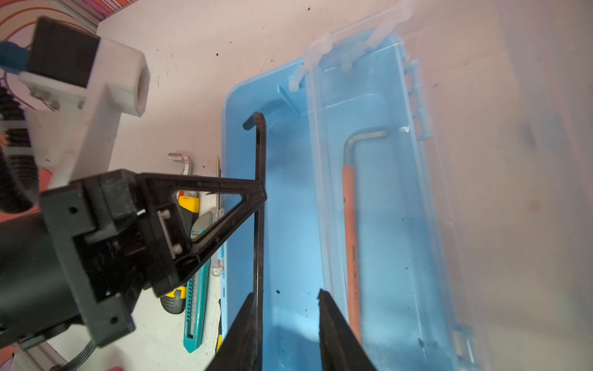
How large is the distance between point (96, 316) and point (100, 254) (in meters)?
0.02

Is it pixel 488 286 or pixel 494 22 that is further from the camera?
pixel 494 22

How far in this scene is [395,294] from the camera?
0.18 m

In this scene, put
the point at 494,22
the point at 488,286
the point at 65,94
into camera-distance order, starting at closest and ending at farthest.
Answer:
the point at 65,94 → the point at 488,286 → the point at 494,22

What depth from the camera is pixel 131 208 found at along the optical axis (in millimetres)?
95

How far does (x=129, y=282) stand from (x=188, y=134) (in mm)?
266

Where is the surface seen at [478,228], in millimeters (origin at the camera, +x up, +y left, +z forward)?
(-32, -152, 162)

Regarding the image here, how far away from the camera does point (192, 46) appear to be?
0.36 meters

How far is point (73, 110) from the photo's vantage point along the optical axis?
11.4cm

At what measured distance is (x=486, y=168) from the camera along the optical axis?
0.17 metres

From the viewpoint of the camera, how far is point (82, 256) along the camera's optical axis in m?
0.09

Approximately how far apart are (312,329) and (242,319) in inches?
6.29

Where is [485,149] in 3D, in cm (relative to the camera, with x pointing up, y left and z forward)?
(2.6, -16.2, 16.7)

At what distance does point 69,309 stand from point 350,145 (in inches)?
8.86

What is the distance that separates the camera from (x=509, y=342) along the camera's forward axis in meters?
0.15

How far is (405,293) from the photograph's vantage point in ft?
0.57

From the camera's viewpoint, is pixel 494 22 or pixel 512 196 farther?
pixel 494 22
